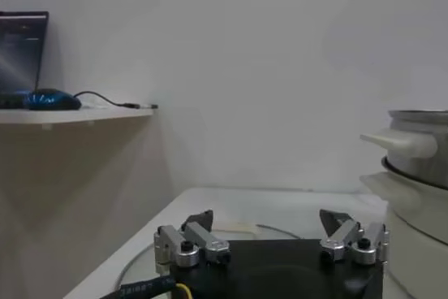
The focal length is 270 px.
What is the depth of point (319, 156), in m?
0.685
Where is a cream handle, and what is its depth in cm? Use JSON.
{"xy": [411, 145], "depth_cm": 26.5}
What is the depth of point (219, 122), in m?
0.694
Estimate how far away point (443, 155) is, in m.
0.254
